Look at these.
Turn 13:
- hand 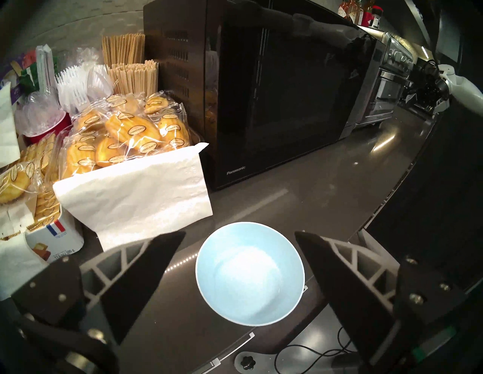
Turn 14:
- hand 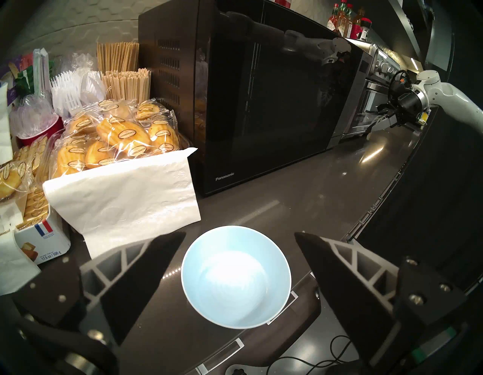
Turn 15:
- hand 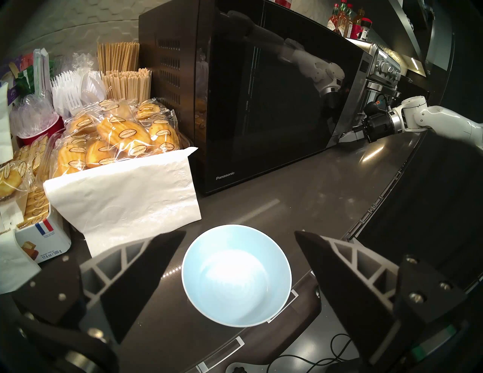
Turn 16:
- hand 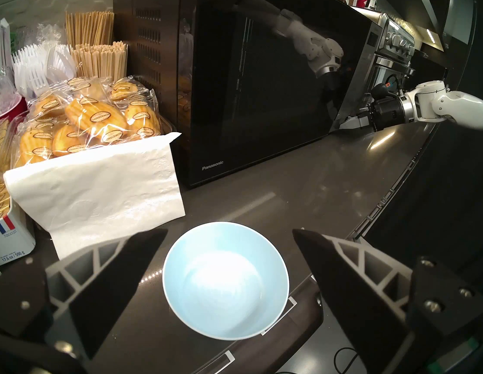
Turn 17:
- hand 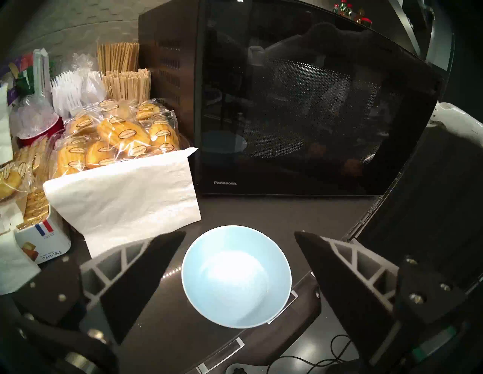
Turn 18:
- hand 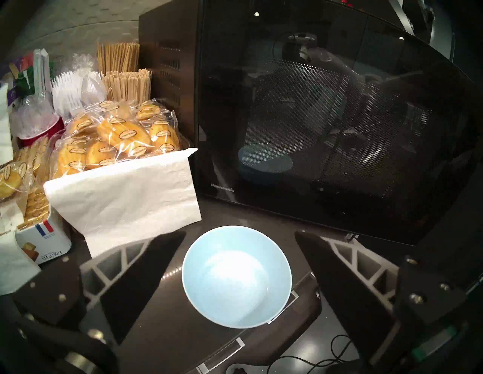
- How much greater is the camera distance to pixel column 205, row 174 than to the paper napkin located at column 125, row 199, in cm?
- 8.7cm.
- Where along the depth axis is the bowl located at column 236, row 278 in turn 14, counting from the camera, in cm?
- 22.8cm.
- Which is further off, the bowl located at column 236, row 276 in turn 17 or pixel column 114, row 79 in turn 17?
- Pixel column 114, row 79 in turn 17.
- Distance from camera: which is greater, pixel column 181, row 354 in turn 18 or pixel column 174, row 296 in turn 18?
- Pixel column 174, row 296 in turn 18.
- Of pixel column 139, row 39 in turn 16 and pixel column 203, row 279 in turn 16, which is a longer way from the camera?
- Pixel column 139, row 39 in turn 16.
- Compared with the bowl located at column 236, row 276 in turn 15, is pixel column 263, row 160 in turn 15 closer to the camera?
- No.
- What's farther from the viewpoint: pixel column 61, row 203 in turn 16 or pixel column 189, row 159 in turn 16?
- Pixel column 189, row 159 in turn 16.
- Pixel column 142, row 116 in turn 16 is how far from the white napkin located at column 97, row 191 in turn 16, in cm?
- 11.5cm.
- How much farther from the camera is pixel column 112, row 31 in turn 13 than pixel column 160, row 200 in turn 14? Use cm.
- 10.2cm.
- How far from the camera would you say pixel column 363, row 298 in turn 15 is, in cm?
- 5.9cm.
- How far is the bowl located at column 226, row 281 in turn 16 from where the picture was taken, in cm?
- 23.3cm.
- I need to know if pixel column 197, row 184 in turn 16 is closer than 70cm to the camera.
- Yes.
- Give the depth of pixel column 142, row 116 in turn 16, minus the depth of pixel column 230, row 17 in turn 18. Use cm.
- 8.4cm.
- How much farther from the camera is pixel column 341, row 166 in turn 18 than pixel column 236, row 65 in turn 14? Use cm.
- 6.2cm.
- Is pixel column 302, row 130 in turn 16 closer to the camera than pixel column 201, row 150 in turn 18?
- No.
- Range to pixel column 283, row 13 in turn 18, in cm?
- 18.0cm.
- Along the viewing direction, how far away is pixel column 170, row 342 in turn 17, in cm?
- 16.5cm.
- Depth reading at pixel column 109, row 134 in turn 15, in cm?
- 22.6cm.
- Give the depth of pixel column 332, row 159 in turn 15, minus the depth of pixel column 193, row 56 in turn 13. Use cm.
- 31.5cm.
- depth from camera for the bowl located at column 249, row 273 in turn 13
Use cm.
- 23.1cm.
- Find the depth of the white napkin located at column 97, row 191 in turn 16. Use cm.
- 20.7cm.
